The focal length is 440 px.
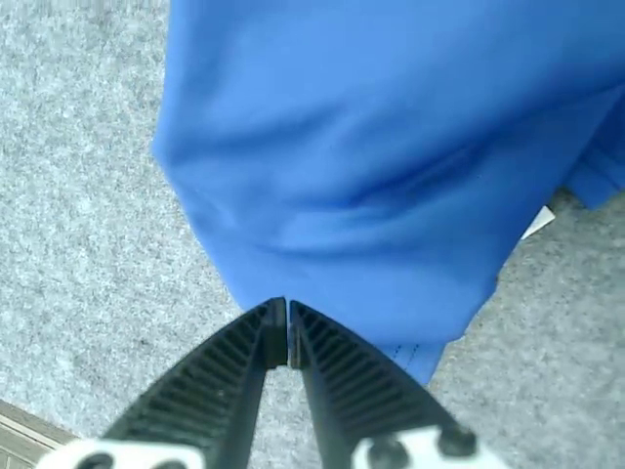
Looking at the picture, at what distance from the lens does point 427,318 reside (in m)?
0.182

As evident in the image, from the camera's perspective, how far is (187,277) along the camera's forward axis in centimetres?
23.0

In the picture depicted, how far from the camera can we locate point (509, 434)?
0.678 ft

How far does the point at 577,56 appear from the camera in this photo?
0.134 m

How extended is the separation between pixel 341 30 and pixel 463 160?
0.063m

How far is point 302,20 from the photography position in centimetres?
13.9

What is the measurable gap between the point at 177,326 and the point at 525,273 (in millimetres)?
174

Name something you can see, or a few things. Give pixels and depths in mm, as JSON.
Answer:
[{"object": "blue shirt", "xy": [371, 147], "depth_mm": 155}]

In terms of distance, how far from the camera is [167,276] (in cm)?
23.2

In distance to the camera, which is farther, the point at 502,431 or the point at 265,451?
the point at 265,451

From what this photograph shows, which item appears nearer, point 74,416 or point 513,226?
point 513,226

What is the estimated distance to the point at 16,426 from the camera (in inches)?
42.89

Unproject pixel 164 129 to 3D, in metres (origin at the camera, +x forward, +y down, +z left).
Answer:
(0.158, -0.038, 0.053)

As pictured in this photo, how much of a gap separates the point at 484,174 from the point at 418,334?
0.234ft

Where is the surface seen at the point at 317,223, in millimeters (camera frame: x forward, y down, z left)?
(179, -5, -3)

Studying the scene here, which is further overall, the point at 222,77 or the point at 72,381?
the point at 72,381

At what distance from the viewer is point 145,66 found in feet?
0.701

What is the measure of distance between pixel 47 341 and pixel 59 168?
102mm
